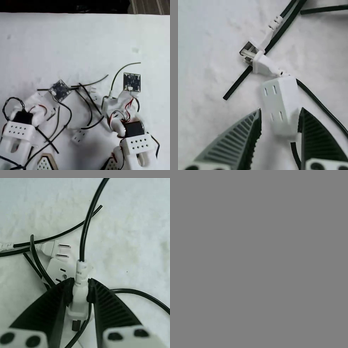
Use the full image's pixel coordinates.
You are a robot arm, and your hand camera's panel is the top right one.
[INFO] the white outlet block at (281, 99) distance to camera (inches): 5.4
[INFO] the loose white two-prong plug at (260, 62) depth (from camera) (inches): 6.1
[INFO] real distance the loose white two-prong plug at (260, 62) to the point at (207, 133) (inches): 4.3
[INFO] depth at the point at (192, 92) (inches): 8.1
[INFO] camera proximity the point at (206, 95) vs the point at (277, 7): point at (277, 7)
